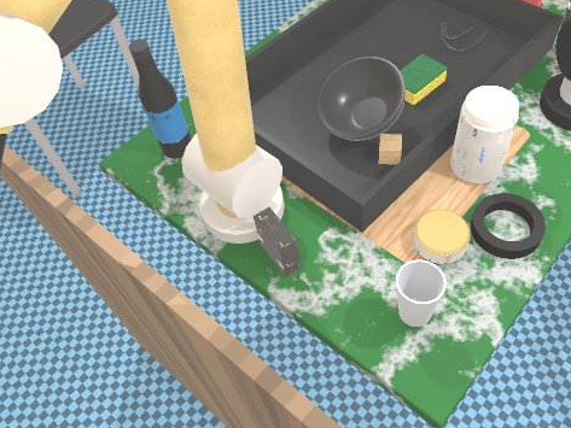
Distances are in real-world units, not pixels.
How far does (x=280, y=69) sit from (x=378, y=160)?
0.32 meters

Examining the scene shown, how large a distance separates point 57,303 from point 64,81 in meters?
0.98

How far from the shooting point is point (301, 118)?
1056 mm

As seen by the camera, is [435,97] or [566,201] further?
[435,97]

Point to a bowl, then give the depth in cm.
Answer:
(361,98), 101.9 cm

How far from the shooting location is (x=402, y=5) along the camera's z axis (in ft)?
4.04

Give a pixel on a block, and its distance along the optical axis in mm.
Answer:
[390, 148], 939 mm

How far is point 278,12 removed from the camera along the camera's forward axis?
230.7 cm

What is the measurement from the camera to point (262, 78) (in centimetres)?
111.8

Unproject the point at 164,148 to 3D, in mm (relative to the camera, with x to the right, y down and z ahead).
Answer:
(-220, -119, 1018)

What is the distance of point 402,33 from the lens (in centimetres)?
117.5

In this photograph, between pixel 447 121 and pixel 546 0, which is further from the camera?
pixel 546 0

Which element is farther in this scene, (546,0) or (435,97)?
(546,0)

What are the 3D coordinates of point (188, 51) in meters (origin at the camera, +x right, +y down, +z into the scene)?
(-0.113, -0.192, 0.653)

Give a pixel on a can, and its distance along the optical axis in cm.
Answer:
(441, 236), 83.4 cm

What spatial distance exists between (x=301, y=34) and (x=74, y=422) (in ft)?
3.54

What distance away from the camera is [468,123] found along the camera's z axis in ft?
2.73

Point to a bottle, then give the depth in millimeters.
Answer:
(159, 103), 924 millimeters

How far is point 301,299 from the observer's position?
2.749ft

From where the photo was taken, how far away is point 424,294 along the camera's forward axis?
2.616ft

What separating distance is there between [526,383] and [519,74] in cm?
75.5
